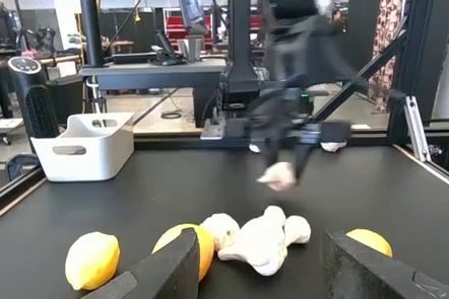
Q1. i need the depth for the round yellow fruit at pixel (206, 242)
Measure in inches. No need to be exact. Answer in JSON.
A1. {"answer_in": 14}

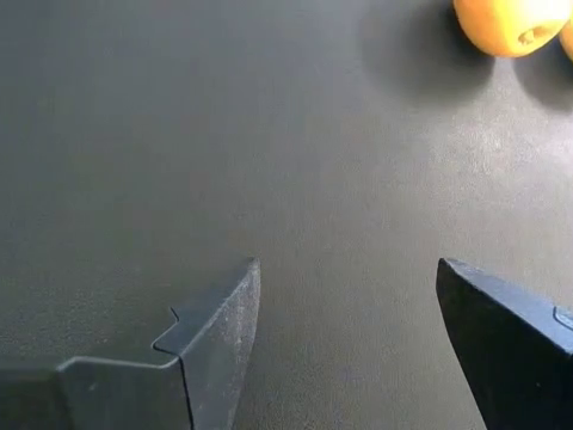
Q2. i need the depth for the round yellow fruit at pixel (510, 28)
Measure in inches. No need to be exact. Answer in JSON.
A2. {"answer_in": 8}

